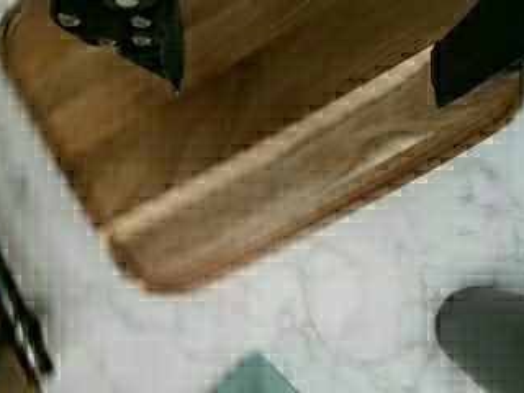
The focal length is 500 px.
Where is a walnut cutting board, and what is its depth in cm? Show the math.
Position in the image: (305, 125)
Edge pixels: (49, 144), (472, 144)
Apparent size = 472 - 49 = 423 px
Physical size ≈ 36.0 cm
Distance = focal length * physical size / apparent size = 500 * 36.0 / 423 = 42.6 cm
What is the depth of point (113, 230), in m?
0.439
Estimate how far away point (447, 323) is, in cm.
41.0
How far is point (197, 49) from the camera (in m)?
0.435
